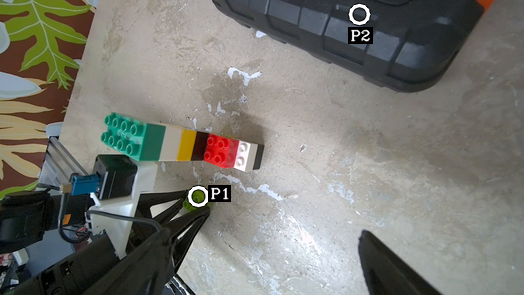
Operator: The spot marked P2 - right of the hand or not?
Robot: yes
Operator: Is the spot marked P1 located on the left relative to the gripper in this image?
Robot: yes
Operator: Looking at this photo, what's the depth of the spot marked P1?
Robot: Roughly 285 millimetres from the viewpoint.
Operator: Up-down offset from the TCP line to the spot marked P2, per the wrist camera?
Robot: 97 millimetres up in the tool frame.
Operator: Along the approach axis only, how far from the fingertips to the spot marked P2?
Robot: That'd be 114 millimetres.
